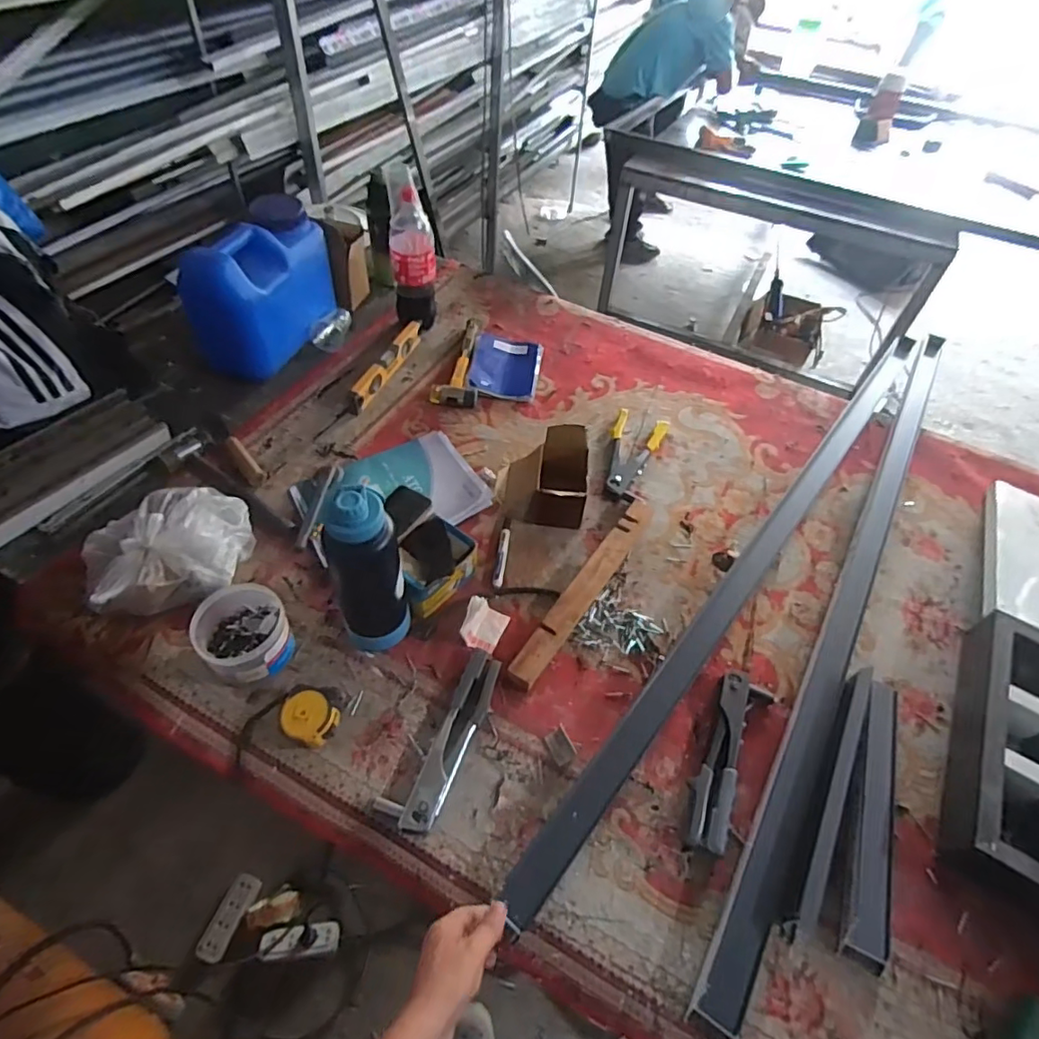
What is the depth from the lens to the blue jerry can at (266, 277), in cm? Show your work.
Edges: (195, 341), (325, 240)
Actual size across the line of sight ≈ 34.8 cm
Size in the image = √((325 − 195)² + (341 − 240)²) = 165 px
Focal length ≈ 560 px
Depth = focal length × actual size ÷ size in the image = 560 × 34.8 ÷ 165 = 118.1 cm
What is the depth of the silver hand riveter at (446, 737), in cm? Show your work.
Edges: (500, 662), (393, 822)
Actual size across the line of sight ≈ 26.0 cm
Size in the image = √((500 − 393)² + (822 − 662)²) = 192 px
Depth = focal length × actual size ÷ size in the image = 560 × 26.0 ÷ 192 = 75.8 cm
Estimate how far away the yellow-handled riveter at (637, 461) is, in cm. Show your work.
Edges: (628, 411), (605, 495)
Actual size across the line of sight ≈ 17.6 cm
Size in the image = √((628 − 605)² + (495 − 411)²) = 87 px
Depth = focal length × actual size ÷ size in the image = 560 × 17.6 ÷ 87 = 113.3 cm
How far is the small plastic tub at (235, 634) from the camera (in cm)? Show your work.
Edges: (188, 636), (294, 637)
Actual size across the line of sight ≈ 15.0 cm
Size in the image = √((294 − 188)² + (637 − 636)²) = 106 px
Depth = focal length × actual size ÷ size in the image = 560 × 15.0 ÷ 106 = 79.2 cm
